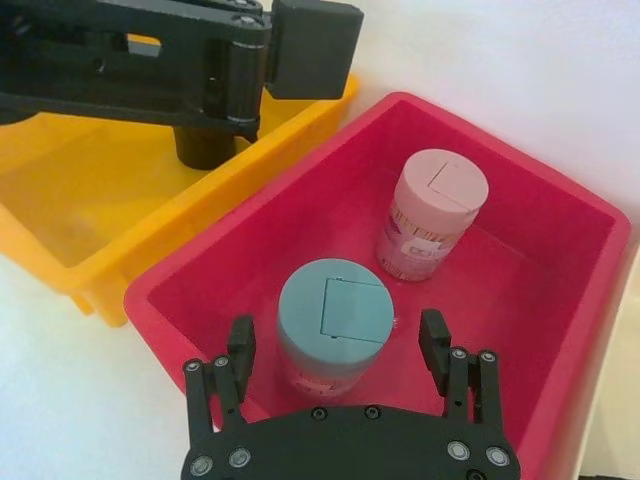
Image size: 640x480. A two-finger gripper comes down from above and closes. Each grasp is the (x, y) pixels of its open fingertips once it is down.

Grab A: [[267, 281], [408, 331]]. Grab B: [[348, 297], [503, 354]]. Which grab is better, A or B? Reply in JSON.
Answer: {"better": "A", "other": "finger_hits_object"}

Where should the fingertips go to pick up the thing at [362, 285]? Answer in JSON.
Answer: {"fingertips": [[259, 309], [398, 359]]}

